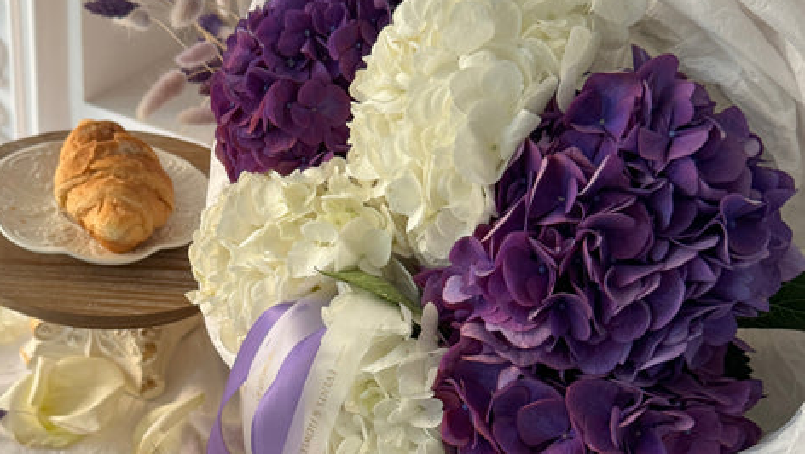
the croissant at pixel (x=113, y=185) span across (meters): 0.09
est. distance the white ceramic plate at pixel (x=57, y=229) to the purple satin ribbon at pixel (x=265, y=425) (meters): 0.37
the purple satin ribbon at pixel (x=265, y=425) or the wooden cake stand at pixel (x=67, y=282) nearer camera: purple satin ribbon
